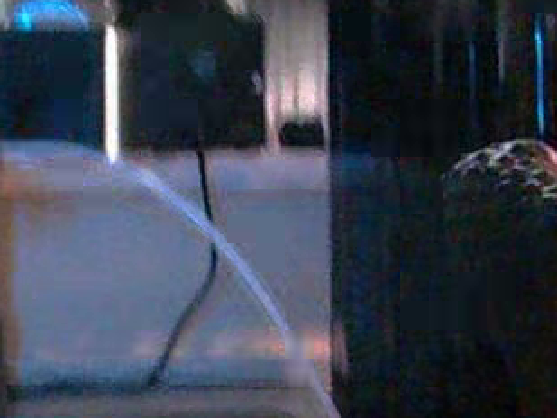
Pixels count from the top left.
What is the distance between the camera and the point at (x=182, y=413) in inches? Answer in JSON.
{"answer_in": 25.1}
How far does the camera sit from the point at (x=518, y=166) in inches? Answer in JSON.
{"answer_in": 3.8}
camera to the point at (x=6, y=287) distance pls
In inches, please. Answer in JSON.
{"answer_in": 24.6}
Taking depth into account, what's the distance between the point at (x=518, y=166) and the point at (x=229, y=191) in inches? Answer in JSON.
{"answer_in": 22.5}
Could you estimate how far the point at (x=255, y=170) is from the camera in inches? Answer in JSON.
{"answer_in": 26.1}
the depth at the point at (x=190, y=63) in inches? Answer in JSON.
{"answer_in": 28.2}
